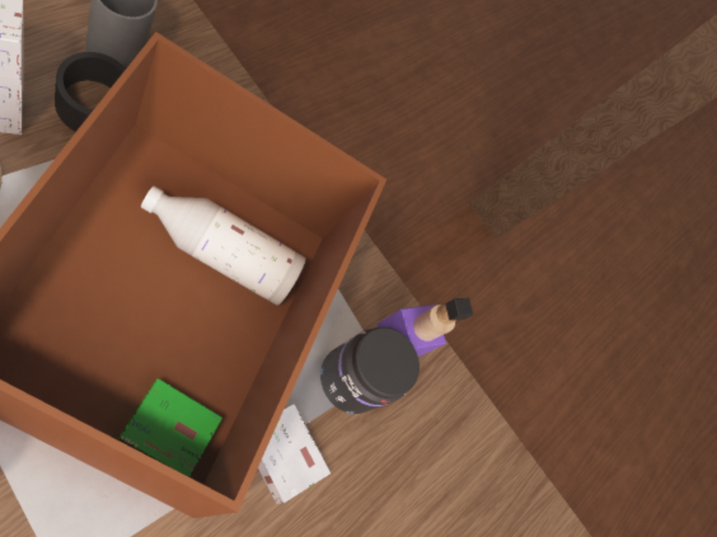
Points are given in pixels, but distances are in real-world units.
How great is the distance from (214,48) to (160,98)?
0.199 meters

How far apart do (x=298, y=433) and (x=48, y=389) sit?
0.279 m

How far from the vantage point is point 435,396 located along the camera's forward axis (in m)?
0.891

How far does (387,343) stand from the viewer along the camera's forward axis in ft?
2.514

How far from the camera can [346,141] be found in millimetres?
2088

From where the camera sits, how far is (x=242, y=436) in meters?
0.674

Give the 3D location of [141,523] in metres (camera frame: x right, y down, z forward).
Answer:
(-0.228, 0.269, 0.673)

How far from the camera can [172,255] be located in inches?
31.23

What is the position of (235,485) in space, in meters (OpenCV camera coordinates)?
(-0.111, 0.197, 0.586)

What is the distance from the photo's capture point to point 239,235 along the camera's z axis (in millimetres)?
767

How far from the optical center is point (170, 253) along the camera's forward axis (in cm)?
79.4

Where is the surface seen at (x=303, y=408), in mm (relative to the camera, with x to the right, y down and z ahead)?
(-68, 171, 801)

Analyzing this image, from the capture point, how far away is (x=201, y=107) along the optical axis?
764 mm

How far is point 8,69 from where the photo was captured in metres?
0.658
